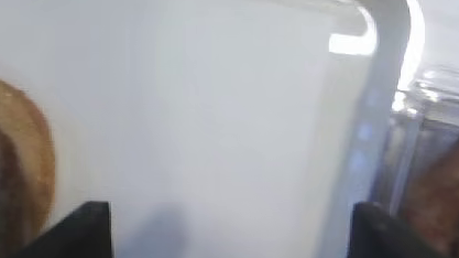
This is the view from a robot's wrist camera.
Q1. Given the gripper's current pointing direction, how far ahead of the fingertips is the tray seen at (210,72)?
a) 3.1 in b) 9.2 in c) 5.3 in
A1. c

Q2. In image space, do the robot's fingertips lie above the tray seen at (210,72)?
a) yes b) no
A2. b

